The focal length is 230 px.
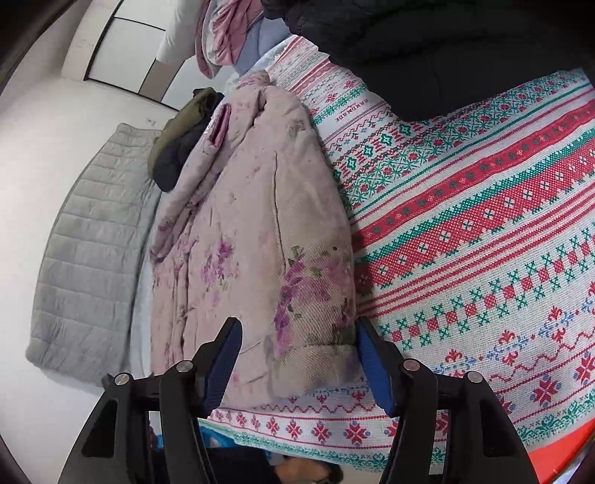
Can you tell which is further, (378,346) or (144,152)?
(144,152)

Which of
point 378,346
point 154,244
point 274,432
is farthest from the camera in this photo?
point 154,244

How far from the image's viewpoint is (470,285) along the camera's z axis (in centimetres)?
9.5

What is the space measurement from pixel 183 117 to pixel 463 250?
46.39 inches

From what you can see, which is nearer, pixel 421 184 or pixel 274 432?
pixel 421 184

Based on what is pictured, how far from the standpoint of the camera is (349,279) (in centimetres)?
13.0

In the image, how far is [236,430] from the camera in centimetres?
20.5

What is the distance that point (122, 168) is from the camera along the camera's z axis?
1.088 meters

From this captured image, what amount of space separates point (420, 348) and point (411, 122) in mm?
169

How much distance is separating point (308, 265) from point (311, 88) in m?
0.302

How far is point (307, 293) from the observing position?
0.122 m

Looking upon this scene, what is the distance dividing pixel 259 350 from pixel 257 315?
30mm

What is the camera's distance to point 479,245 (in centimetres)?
9.5

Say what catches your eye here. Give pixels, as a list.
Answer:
- folded black jacket (427, 44)

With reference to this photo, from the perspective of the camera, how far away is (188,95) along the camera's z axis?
1.676 meters

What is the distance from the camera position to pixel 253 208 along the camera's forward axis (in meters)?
0.235

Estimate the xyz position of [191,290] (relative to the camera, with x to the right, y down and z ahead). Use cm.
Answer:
(-16.2, 4.5, 31.9)

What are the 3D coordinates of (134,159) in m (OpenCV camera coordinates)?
(-1.121, -0.690, 1.160)
